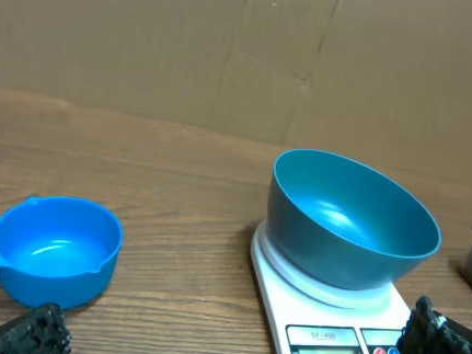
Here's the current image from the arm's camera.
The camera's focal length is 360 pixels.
I need to know which of the white scale at [336, 327] and the bowl at [354, 230] is closer to the gripper fingertips. Answer: The white scale.
so is the blue scoop at [52, 247] left of the tool tip or what Answer: Yep.
Along the gripper's pointing direction, how far is the fingertip plane from the blue scoop at [52, 247]? No need to be exact. Write numbers in words. Answer: Eighteen centimetres.
